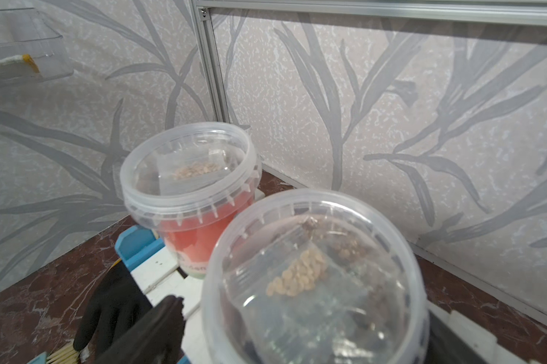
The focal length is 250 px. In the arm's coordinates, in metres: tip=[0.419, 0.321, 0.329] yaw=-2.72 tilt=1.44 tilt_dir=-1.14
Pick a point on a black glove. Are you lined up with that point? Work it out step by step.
Black glove: pixel (118, 304)
Where the gripper would land if lowered straight down: (290, 305)
Gap right in the image: about -0.293 m
Gap up in the image: about 0.159 m
Image right, in the arm's axes = (cos(yaw), sin(yaw)) = (cos(-2.72), sin(-2.72)) = (-0.912, -0.409)
Image up, in the arm's axes = (-sin(yaw), cos(yaw)) = (0.409, -0.912)
Move = gap right * image right + gap up * image up = -0.293 * (-0.912, -0.409) + 0.159 * (0.409, -0.912) = (0.332, -0.025) m
Target = tip + move = (0.419, 0.321) + (0.332, -0.025) = (0.751, 0.296) m
Length of the move = sqrt(0.332^2 + (-0.025)^2) = 0.333 m
Lined up (within 0.02 m)? 0.333 >= 0.02, so no
